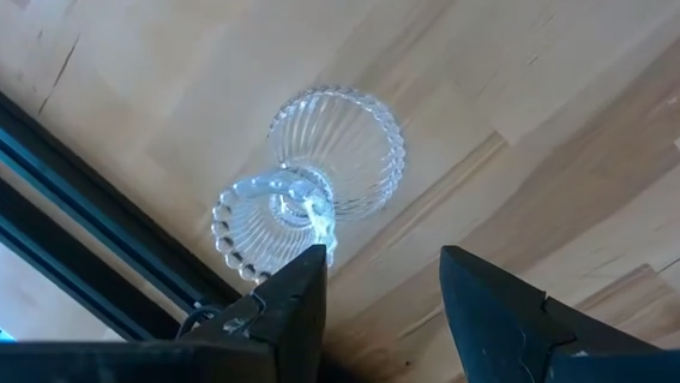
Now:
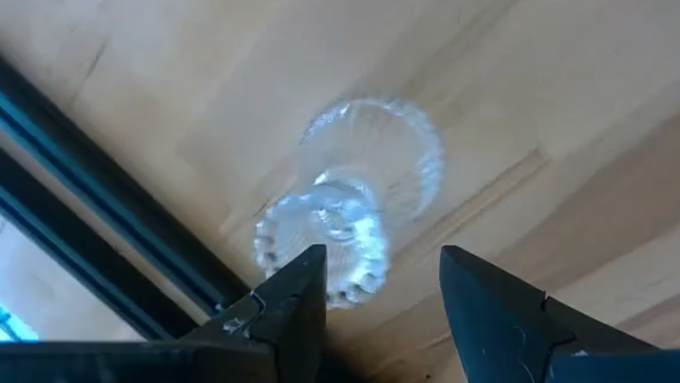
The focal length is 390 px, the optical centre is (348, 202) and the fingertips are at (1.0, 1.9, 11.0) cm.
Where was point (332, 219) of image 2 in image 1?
[290, 204]
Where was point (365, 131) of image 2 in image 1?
[327, 122]
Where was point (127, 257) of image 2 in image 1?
[106, 260]
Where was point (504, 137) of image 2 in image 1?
[460, 123]
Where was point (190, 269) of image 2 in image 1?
[166, 268]
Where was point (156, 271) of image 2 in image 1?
[135, 274]
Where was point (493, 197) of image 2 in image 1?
[456, 182]
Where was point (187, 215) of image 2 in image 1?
[162, 216]
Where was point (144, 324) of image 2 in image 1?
[124, 326]
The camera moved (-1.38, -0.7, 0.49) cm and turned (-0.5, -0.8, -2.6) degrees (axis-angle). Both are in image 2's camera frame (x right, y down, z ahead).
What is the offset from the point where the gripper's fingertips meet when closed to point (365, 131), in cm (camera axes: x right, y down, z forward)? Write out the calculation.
Same point in image 1: (327, 122)
Lens distortion: small
With the camera's turn undone = (327, 122) rotated by (0.5, 0.8, 2.6) degrees = (336, 118)
Disparity in x = 336 - 365 = -29 px
Pixels from centre = 336 - 348 = -12 px
Depth = (focal length * move right - pixels from centre * move ahead) / disparity = (390 * (-1.38) - (-12) * 0.49) / (-29) = (-538.2 - (-5.88)) / (-29) = -532.32 / (-29) = 18.4 cm
Right of the camera = (x - centre x) * depth / focal length = (365 - 348) * 18.4 / 390 = 0.8 cm
Down from the camera = (y - centre y) * depth / focal length = (131 - 202) * 18.4 / 390 = -3.3 cm
From the fingertips = (right, down, depth) - fingertips = (0.8, -3.3, 18.4) - (1.0, 1.9, 11.0) = (-0.2, -5.2, 7.4) cm
Would closing now pinch that exact spot? no
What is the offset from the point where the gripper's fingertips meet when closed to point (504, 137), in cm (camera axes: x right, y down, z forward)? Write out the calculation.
Same point in image 1: (460, 123)
Lens distortion: small
With the camera's turn undone = (460, 123) rotated by (0.5, 0.8, 2.6) degrees = (470, 124)
Disparity in x = 470 - 504 = -34 px
Pixels from centre = 470 - 348 = 122 px
Depth = (focal length * move right - pixels from centre * move ahead) / disparity = (390 * (-1.38) - 122 * 0.49) / (-34) = (-538.2 - 59.78) / (-34) = -597.98 / (-34) = 17.6 cm
Right of the camera = (x - centre x) * depth / focal length = (504 - 348) * 17.6 / 390 = 7.0 cm
Down from the camera = (y - centre y) * depth / focal length = (137 - 202) * 17.6 / 390 = -2.9 cm
From the fingertips = (right, down, depth) - fingertips = (7.0, -2.9, 17.6) - (1.0, 1.9, 11.0) = (6.0, -4.8, 6.6) cm
Would closing now pinch that exact spot? no
